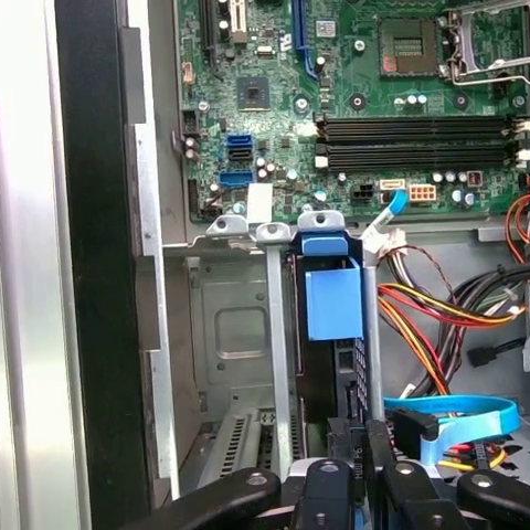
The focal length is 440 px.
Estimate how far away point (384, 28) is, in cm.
30.5
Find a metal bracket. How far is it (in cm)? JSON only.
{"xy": [457, 21], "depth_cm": 30.6}
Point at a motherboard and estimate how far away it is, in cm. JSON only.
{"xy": [320, 99], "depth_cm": 30.2}
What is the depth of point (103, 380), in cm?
14.1
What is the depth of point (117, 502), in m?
0.142
